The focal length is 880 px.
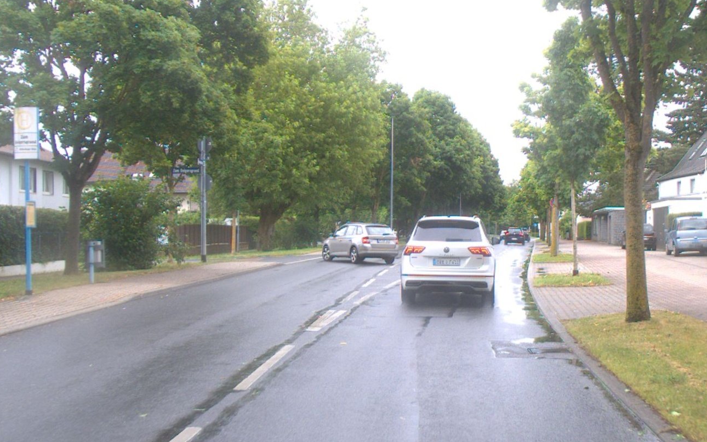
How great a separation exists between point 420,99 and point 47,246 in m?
45.9

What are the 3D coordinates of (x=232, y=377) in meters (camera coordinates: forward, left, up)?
(8.59, 1.16, -1.43)

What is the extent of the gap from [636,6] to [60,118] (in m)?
14.0

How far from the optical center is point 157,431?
6.54m

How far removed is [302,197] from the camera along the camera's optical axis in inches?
2093

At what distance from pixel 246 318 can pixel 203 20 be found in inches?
442

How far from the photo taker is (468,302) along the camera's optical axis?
16734mm

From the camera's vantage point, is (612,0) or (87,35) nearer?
(612,0)

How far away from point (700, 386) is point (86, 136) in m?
17.7

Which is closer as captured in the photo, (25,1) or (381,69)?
(25,1)

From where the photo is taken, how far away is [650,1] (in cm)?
1176

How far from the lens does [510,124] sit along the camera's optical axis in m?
38.1

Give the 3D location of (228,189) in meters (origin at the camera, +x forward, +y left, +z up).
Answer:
(44.18, 6.14, 1.48)

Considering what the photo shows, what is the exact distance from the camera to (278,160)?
4436cm

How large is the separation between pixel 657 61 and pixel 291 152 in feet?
126

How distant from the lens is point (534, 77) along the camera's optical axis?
37.8 meters

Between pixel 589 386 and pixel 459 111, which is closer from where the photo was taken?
pixel 589 386

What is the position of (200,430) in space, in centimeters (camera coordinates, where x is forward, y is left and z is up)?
(651, 111, -145)

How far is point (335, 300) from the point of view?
17.1 meters

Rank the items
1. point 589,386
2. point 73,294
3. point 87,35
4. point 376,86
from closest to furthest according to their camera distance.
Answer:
point 589,386, point 73,294, point 87,35, point 376,86

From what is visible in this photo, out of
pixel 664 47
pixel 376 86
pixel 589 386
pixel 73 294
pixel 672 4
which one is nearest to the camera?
pixel 589 386

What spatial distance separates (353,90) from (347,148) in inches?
129

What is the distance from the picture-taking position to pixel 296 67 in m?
51.9
